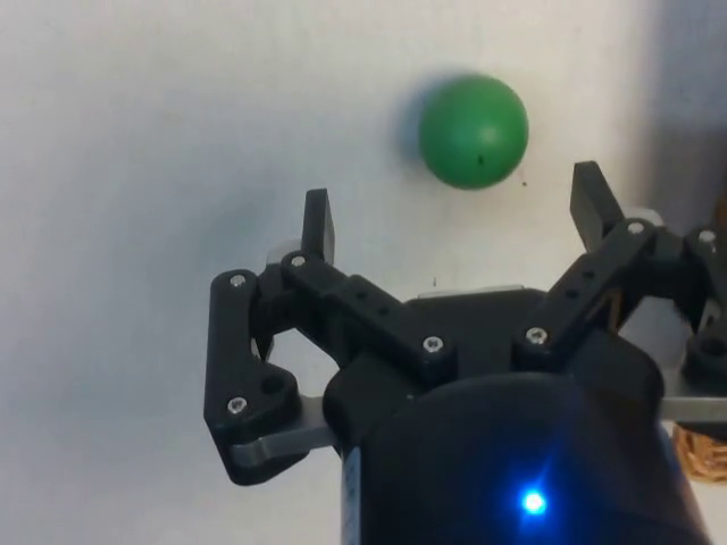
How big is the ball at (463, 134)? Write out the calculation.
True size ~ 4.3 cm
Edges: (435, 176), (501, 82)
Size in the image = sqrt((501 - 435)**2 + (176 - 82)**2) = 115 px
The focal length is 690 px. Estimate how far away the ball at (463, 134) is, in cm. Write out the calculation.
Distance = focal length * true size / size in the image = 690 * 4.3 / 115 = 25.8 cm
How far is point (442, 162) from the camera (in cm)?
26.6
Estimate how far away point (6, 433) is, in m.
0.399
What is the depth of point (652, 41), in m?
0.280
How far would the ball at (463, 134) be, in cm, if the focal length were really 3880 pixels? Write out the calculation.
Distance = focal length * true size / size in the image = 3880 * 4.3 / 115 = 145.1 cm
